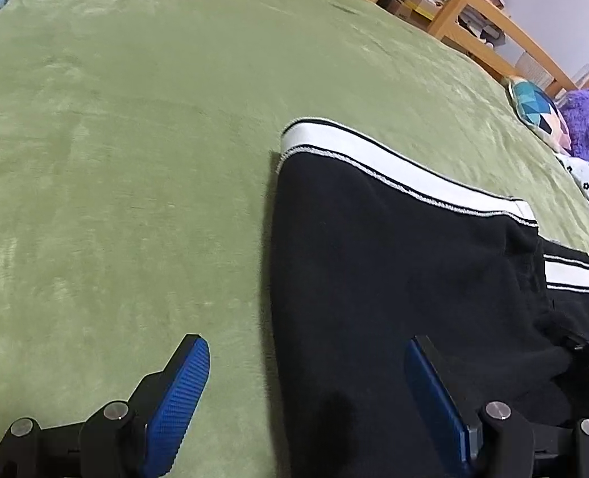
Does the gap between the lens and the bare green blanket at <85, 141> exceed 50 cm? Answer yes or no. no
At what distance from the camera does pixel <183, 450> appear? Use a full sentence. Measured from the camera, pixel <183, 450> is 13.7 cm away.
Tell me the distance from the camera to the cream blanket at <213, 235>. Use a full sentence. I can't see the cream blanket here.
